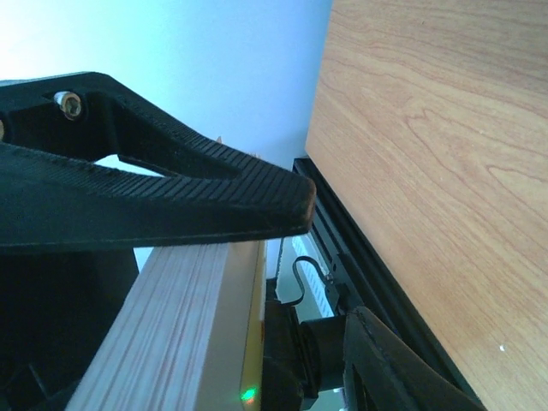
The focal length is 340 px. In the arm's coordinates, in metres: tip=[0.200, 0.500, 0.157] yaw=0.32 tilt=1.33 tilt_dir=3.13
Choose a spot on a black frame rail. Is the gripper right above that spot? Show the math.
Black frame rail: pixel (377, 282)
Going straight down, the gripper lands: right of the image
Error right in the image ≈ -0.194 m
Error up in the image ≈ -0.070 m
Image right, in the arm's axes = (cos(yaw), sin(yaw)) = (cos(0.32), sin(0.32)) = (0.949, 0.315)
Image up, in the arm's axes = (-sin(yaw), cos(yaw)) = (-0.315, 0.949)
Move = error right * image right + error up * image up = -0.194 * (0.949, 0.315) + (-0.070) * (-0.315, 0.949) = (-0.162, -0.128) m
New position = tip + move = (0.200, 0.500) + (-0.162, -0.128) = (0.038, 0.372) m
Distance to move = sqrt((-0.162)^2 + (-0.128)^2) = 0.206 m
Lined up (within 0.02 m)? 0.206 >= 0.02, so no
